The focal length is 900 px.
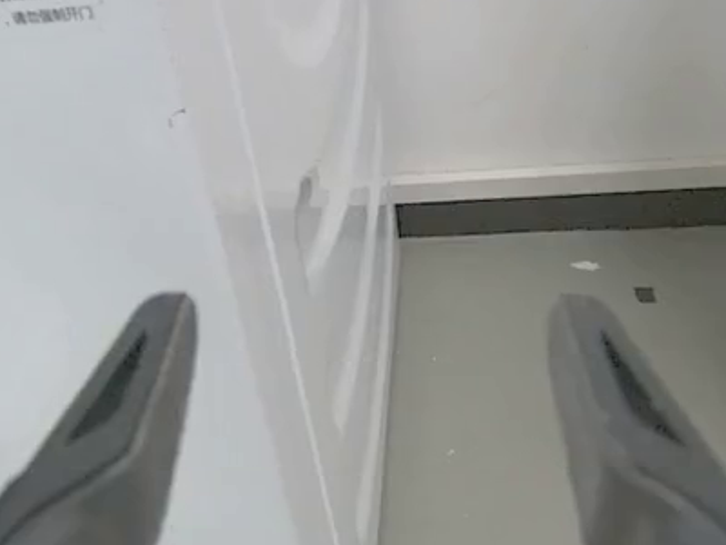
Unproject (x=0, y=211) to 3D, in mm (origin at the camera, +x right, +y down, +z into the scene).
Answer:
(-111, -19, 271)

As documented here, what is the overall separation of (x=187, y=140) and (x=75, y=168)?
36 millimetres

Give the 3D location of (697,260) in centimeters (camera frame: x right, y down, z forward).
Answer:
(30.4, -1.1, 81.5)

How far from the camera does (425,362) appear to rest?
2.508 feet

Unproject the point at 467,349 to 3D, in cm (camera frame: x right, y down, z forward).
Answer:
(8.9, 6.6, 76.9)

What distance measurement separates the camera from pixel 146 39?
23.3cm

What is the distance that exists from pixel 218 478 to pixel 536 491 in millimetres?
361

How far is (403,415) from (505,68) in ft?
1.014

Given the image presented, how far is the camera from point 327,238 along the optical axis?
0.462 metres

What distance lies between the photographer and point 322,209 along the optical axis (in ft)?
1.458

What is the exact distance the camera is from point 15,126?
252 mm

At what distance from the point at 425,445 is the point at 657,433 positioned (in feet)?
2.009

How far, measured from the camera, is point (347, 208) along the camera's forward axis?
0.538 meters

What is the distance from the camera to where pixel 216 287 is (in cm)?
28.4

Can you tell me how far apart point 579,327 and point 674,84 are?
2.363ft

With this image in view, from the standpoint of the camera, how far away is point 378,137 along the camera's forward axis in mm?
737

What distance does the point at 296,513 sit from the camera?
367mm
